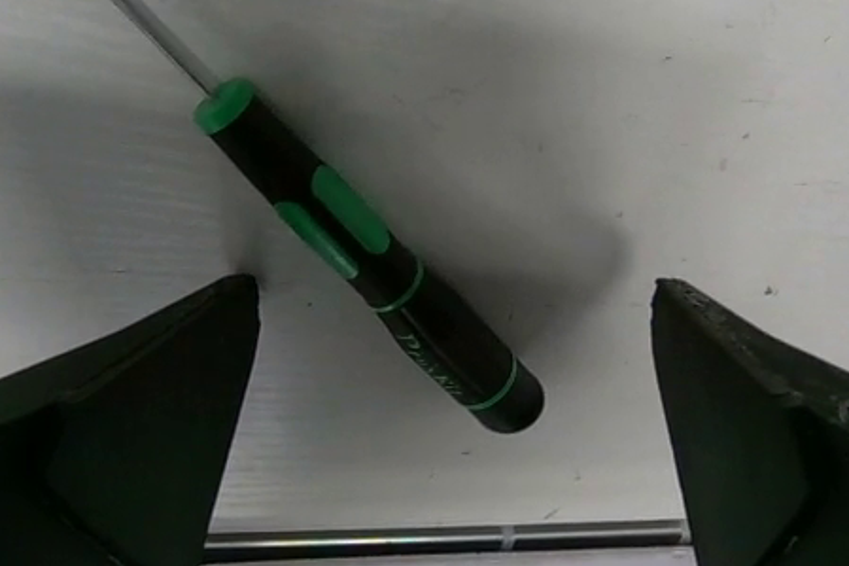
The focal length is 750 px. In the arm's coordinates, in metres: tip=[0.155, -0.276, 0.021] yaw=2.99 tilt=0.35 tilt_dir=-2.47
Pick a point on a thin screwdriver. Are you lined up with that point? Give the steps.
Thin screwdriver: at (435, 326)
Spot straight below the gripper: (450, 293)
Gap right in the picture ≈ -0.003 m
Gap up in the picture ≈ -0.005 m
Picture right, in the arm's axes = (cos(yaw), sin(yaw)) = (cos(2.99), sin(2.99)) = (-0.989, 0.151)
Picture up, in the arm's axes = (-sin(yaw), cos(yaw)) = (-0.151, -0.989)
Move = gap right * picture right + gap up * picture up = -0.003 * (-0.989, 0.151) + (-0.005) * (-0.151, -0.989) = (0.004, 0.004) m
Goal = tip + move = (0.155, -0.276) + (0.004, 0.004) = (0.159, -0.272) m
Length of the move = sqrt(0.004^2 + 0.004^2) = 0.006 m
Lined up (within 0.02 m)? 0.006 < 0.02, so yes
